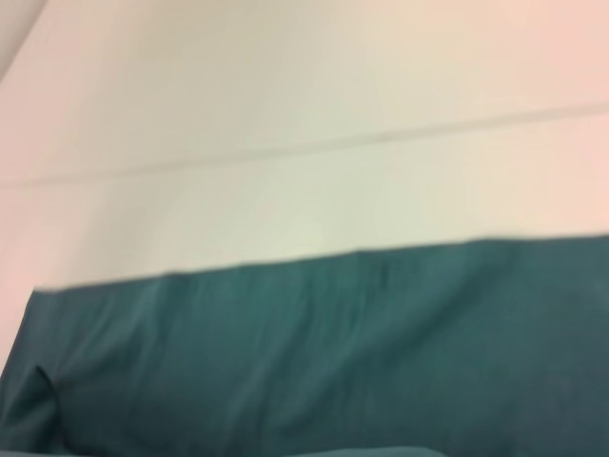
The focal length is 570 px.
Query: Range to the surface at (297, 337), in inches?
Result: 15.5 inches
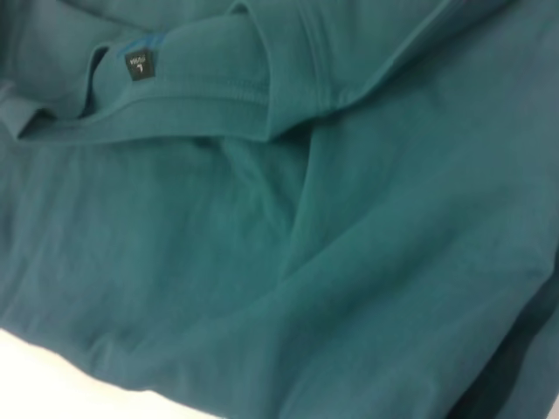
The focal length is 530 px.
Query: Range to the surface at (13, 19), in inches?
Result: 14.7 inches
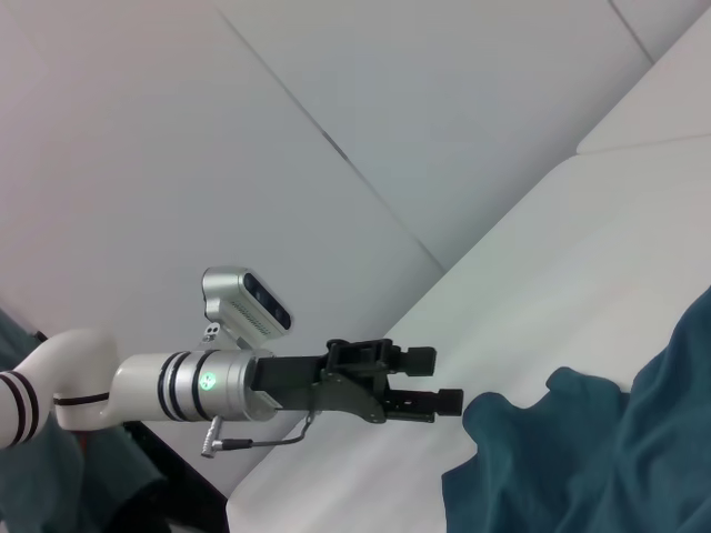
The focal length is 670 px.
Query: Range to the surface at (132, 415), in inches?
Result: 21.5 inches
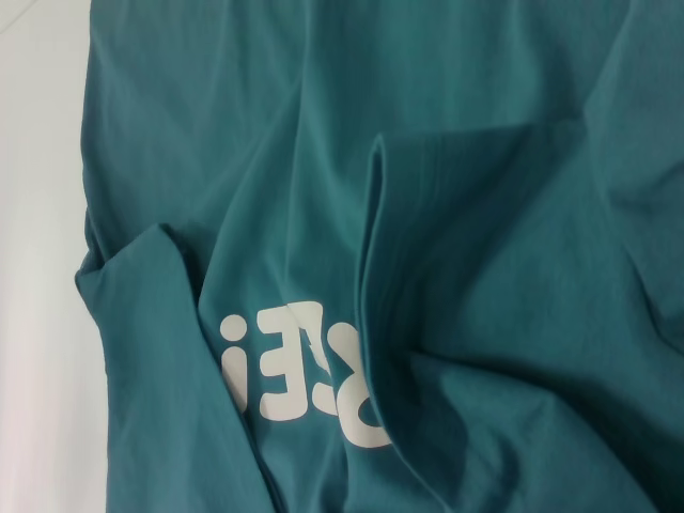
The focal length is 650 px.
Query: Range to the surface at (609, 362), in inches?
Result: 7.3 inches
